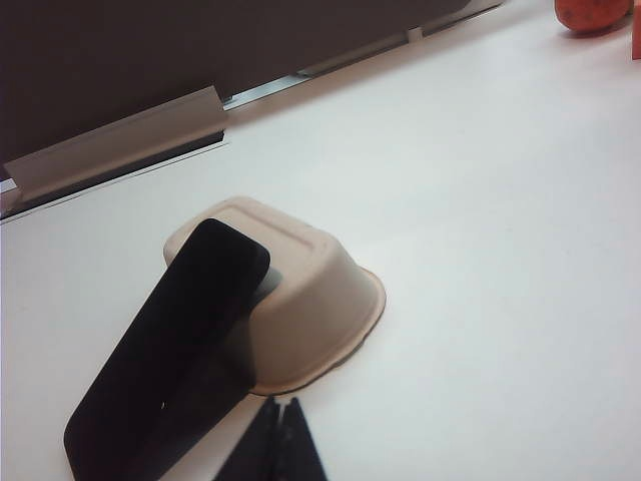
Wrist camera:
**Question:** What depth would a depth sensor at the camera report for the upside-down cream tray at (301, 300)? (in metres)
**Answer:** ~0.258m

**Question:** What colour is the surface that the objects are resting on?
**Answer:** The surface is white.

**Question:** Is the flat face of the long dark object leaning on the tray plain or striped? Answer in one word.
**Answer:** Plain

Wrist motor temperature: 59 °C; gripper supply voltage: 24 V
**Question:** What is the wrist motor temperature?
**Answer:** The wrist motor temperature is 59 °C.

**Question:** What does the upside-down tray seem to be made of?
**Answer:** Moulded paper pulp

